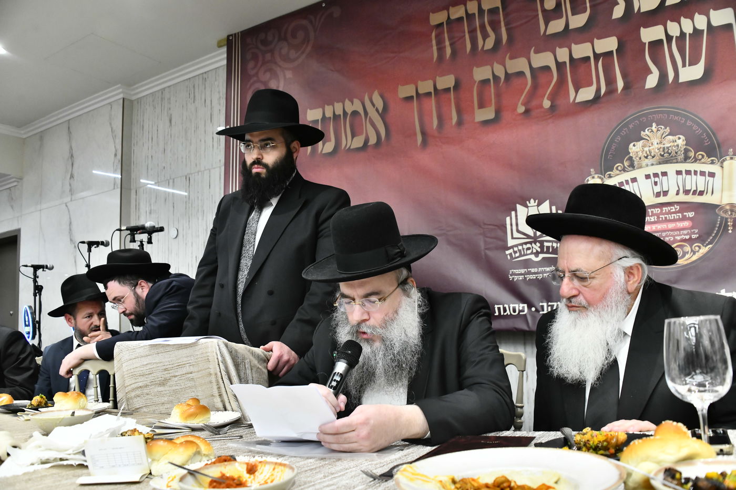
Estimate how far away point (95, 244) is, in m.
3.77
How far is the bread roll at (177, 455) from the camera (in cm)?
83.5
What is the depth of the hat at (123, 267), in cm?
250.0
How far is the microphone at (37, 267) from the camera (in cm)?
400.0
